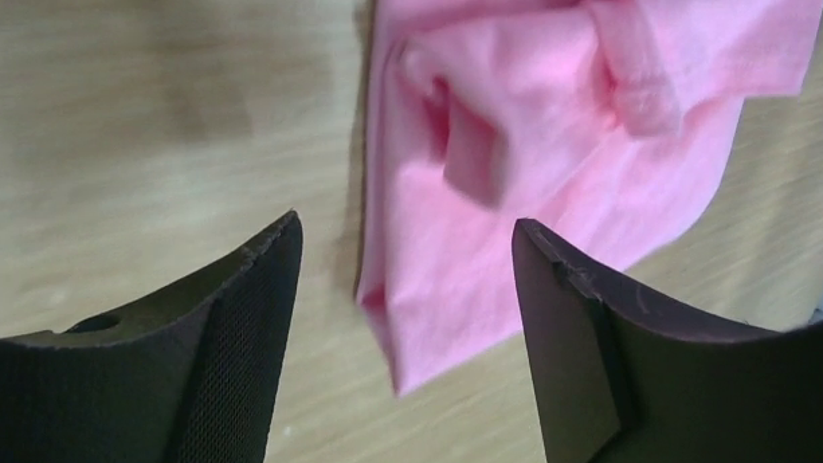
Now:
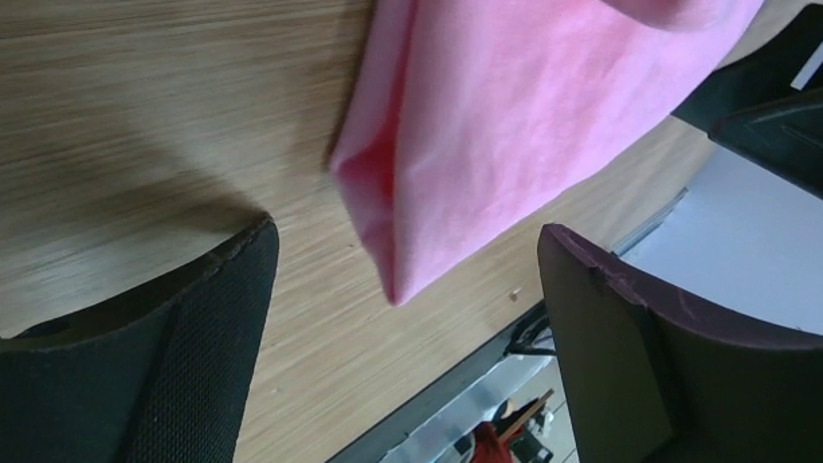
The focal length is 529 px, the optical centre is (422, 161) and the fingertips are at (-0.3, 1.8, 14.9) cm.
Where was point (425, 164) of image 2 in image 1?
[407, 294]
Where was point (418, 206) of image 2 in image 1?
[404, 322]
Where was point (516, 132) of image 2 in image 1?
[485, 272]
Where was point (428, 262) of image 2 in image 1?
[420, 363]
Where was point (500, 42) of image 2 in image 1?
[453, 212]
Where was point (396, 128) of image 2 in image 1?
[384, 272]
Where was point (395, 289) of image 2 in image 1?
[397, 382]
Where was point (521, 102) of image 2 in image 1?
[483, 252]
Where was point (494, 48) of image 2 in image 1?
[450, 216]
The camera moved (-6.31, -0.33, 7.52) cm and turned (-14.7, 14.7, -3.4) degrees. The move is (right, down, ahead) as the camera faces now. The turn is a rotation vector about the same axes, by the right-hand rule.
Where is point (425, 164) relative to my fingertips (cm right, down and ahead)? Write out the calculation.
In image 1: (407, 294)
Lens distortion: small
Corrected for the turn = (407, 294) rotated by (14.7, -14.7, 3.4) degrees = (265, 152)
Shift in x = 265 − 425 = -160 px
Pixels from centre = 265 − 422 = -157 px
Depth = (focal length × move right − pixels from centre × move ahead) / shift = (529 × (-6.31) − (-157) × 7.52) / (-160) = (-3337.99 − (-1180.64)) / (-160) = -2157.35 / (-160) = 13.5 cm
Right of the camera = (x − centre x) × depth / focal length = (425 − 422) × 13.5 / 529 = 0.1 cm
Down from the camera = (y − centre y) × depth / focal length = (164 − 161) × 13.5 / 529 = 0.1 cm
Offset = (right, down, depth) − fingertips = (0.1, 0.1, 13.5) − (-0.3, 1.8, 14.9) = (0.4, -1.7, -1.4) cm
Would closing now pinch that exact spot? no
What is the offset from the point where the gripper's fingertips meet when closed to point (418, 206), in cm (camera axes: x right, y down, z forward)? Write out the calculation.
In image 1: (404, 322)
Lens distortion: small
Corrected for the turn = (404, 322) rotated by (14.7, -14.7, 3.4) degrees = (261, 179)
Shift in x = 261 − 418 = -157 px
Pixels from centre = 261 − 422 = -161 px
Depth = (focal length × move right − pixels from centre × move ahead) / shift = (529 × (-6.31) − (-161) × 7.52) / (-157) = (-3337.99 − (-1210.72)) / (-157) = -2127.27 / (-157) = 13.5 cm
Right of the camera = (x − centre x) × depth / focal length = (418 − 422) × 13.5 / 529 = -0.1 cm
Down from the camera = (y − centre y) × depth / focal length = (206 − 161) × 13.5 / 529 = 1.1 cm
Offset = (right, down, depth) − fingertips = (-0.1, 1.1, 13.5) − (-0.3, 1.8, 14.9) = (0.2, -0.7, -1.4) cm
Would closing now pinch that exact spot? maybe
